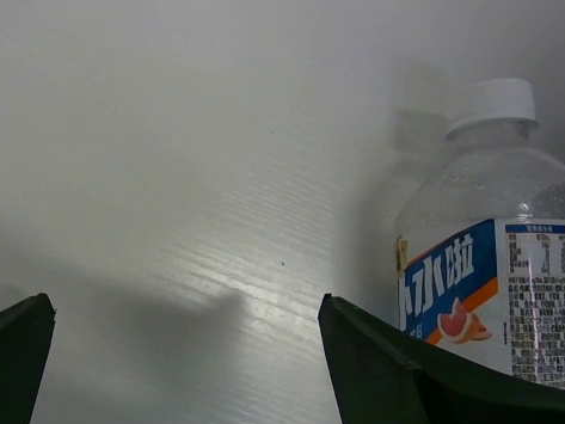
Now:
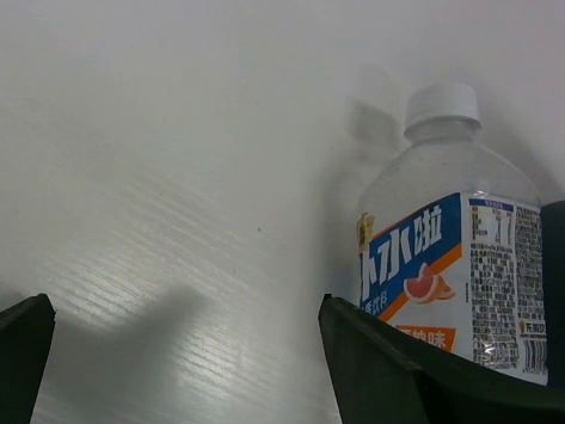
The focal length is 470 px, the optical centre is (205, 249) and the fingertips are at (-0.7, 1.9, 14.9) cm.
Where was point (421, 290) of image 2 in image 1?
[454, 328]
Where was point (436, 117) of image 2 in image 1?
[480, 121]
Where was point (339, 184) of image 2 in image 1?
[377, 200]
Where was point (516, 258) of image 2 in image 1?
out of view
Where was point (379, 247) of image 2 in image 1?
[413, 276]
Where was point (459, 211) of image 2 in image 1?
[493, 240]
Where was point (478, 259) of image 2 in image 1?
[518, 295]
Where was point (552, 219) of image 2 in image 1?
out of view
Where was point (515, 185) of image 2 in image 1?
out of view
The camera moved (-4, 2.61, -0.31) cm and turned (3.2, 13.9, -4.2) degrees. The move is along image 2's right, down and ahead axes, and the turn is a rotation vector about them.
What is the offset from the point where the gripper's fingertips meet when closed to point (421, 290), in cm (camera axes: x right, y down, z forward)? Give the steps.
In image 1: (454, 328)
Lens distortion: small
With the camera's turn undone = (454, 328) rotated by (-3.2, -13.9, 4.2) degrees = (318, 360)
Disparity in x = 318 − 421 = -103 px
Pixels from centre = 318 − 205 = 113 px
Depth = (focal length × move right − pixels from centre × move ahead) ÷ disparity = (470 × (-4) − 113 × (-0.31)) ÷ (-103) = (-1880 − (-35.03)) ÷ (-103) = -1844.97 ÷ (-103) = 17.9 cm
Right of the camera = (x − centre x) × depth ÷ focal length = (421 − 205) × 17.9 ÷ 470 = 8.2 cm
Down from the camera = (y − centre y) × depth ÷ focal length = (290 − 249) × 17.9 ÷ 470 = 1.6 cm
Offset = (right, down, depth) − fingertips = (8.2, 1.6, 17.9) − (-0.7, 1.9, 14.9) = (8.9, -0.3, 3.0) cm
Between the fingers? no
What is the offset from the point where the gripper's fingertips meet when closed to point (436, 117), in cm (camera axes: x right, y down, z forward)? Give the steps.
In image 1: (480, 121)
Lens distortion: small
With the camera's turn undone = (480, 121) rotated by (-3.2, -13.9, 4.2) degrees = (348, 174)
Disparity in x = 348 − 436 = -88 px
Pixels from centre = 348 − 205 = 143 px
Depth = (focal length × move right − pixels from centre × move ahead) ÷ disparity = (470 × (-4) − 143 × (-0.31)) ÷ (-88) = (-1880 − (-44.33)) ÷ (-88) = -1835.67 ÷ (-88) = 20.9 cm
Right of the camera = (x − centre x) × depth ÷ focal length = (436 − 205) × 20.9 ÷ 470 = 10.3 cm
Down from the camera = (y − centre y) × depth ÷ focal length = (117 − 249) × 20.9 ÷ 470 = -5.9 cm
Offset = (right, down, depth) − fingertips = (10.3, -5.9, 20.9) − (-0.7, 1.9, 14.9) = (11.0, -7.8, 6.0) cm
Between the fingers? no
